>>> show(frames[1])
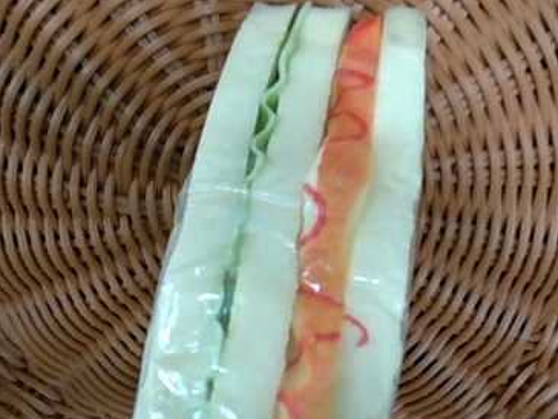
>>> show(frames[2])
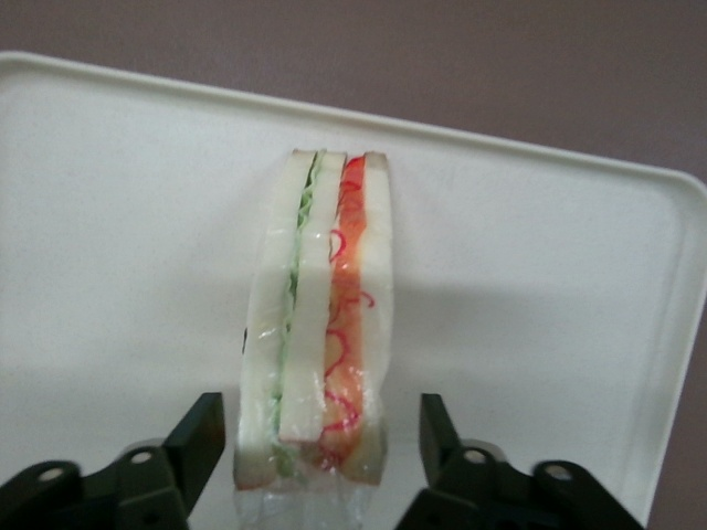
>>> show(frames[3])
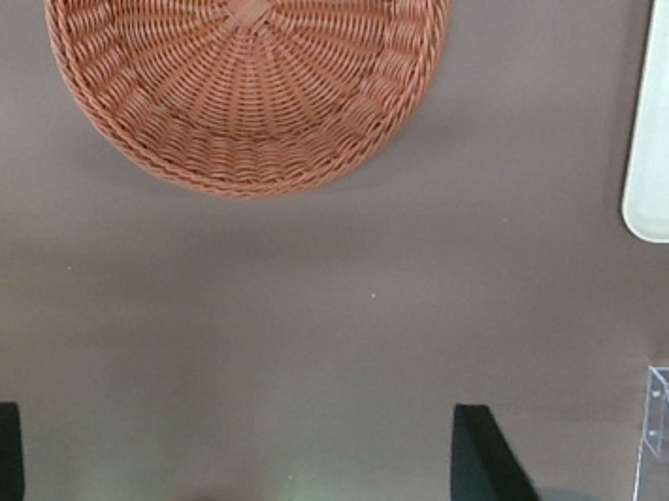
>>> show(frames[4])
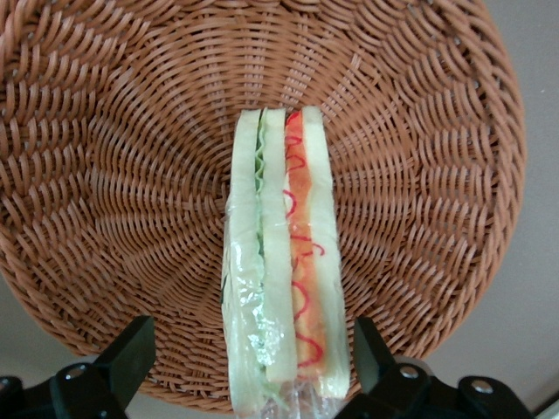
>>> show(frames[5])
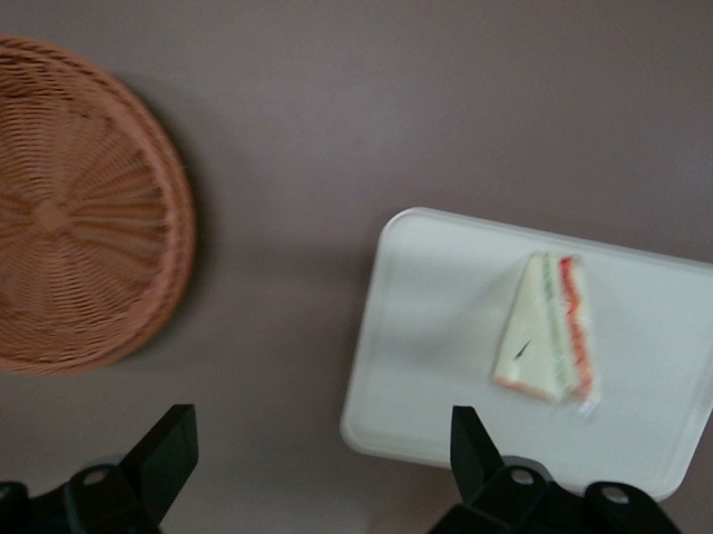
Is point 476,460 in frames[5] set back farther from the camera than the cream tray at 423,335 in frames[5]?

nope

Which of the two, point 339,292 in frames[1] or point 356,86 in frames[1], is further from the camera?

point 356,86 in frames[1]

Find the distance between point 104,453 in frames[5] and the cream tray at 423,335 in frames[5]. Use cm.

38.0

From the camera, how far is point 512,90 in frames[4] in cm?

16.1

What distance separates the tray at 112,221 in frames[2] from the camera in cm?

20.7

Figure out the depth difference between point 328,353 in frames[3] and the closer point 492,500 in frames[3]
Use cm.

56.6

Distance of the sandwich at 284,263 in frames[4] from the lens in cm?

14.4

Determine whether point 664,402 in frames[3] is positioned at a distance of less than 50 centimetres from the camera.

nope

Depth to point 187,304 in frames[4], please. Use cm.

24.7

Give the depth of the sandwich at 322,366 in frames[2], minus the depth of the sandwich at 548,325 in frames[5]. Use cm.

-28.6

